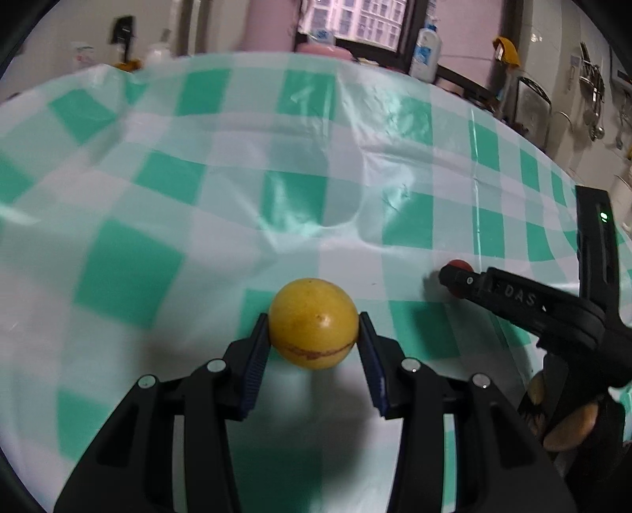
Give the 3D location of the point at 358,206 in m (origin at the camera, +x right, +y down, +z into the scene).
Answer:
(0.039, -0.049, 0.215)

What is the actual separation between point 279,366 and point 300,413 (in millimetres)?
32

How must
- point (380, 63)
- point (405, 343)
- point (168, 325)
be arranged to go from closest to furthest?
point (168, 325) → point (405, 343) → point (380, 63)

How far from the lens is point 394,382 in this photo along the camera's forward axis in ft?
0.23

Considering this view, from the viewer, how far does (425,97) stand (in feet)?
0.67

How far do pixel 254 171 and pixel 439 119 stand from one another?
20.7 centimetres

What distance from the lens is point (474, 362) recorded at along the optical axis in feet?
0.49

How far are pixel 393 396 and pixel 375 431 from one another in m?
0.07

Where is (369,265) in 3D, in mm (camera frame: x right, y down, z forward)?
(47, 5, 207)

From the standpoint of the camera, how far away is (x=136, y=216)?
0.11m

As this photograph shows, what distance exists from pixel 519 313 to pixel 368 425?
0.350 ft

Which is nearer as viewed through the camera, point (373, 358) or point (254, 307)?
point (373, 358)

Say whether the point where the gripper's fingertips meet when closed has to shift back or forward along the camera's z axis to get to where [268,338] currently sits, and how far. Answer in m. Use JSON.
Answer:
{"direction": "back", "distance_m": 0.024}

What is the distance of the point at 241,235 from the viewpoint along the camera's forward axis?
0.19m

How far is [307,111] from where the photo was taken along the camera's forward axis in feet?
0.64

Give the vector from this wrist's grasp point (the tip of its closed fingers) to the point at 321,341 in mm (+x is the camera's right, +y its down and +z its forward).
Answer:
(3, -1, -33)

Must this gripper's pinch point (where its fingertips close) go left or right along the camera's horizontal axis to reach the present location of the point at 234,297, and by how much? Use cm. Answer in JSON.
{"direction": "left", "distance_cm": 5.7}

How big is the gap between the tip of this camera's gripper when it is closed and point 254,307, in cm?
5.4

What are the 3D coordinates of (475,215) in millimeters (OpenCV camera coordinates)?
(181, -50, 228)

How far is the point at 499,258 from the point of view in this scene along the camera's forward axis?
0.23 meters

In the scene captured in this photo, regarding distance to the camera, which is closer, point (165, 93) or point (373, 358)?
point (373, 358)

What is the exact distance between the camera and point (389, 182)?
0.709ft

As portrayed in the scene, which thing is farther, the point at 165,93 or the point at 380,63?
the point at 380,63

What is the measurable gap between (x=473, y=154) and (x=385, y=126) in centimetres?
11.7

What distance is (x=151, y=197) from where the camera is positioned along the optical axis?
137 millimetres

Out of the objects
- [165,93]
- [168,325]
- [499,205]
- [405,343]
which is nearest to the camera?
[168,325]

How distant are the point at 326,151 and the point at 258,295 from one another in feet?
0.45
